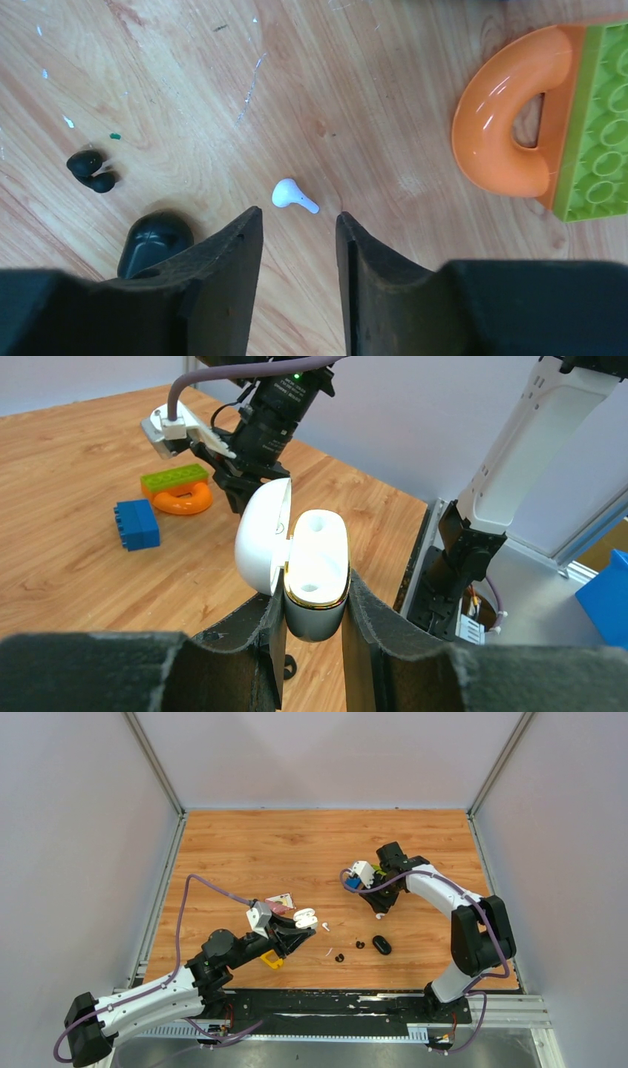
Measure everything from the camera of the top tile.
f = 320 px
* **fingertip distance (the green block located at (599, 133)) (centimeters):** 14.5
